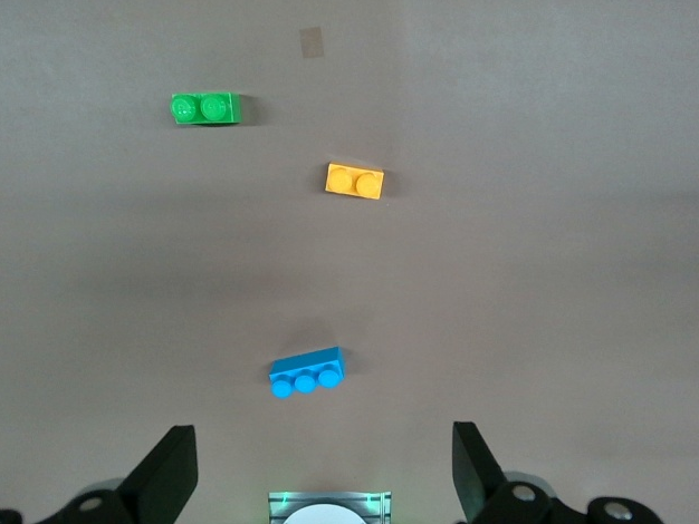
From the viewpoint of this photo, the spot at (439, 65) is 48.7 cm away.
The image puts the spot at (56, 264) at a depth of 56.2 cm.
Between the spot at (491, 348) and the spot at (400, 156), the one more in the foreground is the spot at (400, 156).
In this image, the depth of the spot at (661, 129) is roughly 50.5 cm.
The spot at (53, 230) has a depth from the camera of 54.7 cm.
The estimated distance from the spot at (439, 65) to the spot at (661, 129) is 27.6 cm.
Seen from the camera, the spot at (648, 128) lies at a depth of 50.5 cm.
